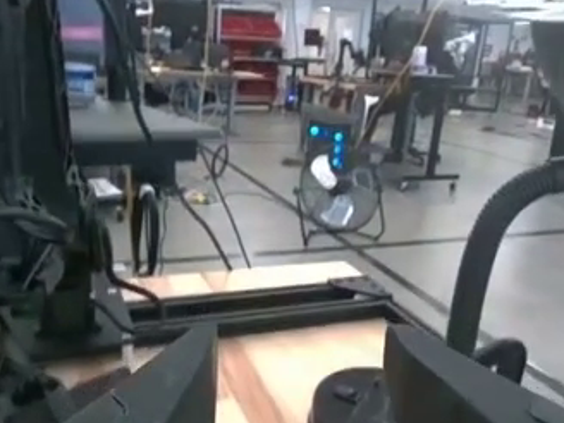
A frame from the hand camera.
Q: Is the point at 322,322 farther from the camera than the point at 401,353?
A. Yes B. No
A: A.
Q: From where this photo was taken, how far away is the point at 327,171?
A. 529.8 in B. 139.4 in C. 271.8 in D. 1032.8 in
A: B.
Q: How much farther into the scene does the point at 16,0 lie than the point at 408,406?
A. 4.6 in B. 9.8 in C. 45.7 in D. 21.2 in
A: B.
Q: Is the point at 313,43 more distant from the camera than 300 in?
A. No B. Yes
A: A.
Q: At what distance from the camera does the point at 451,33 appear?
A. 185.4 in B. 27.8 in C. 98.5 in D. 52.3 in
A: A.
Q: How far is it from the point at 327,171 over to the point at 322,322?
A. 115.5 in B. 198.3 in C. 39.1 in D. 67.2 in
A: A.
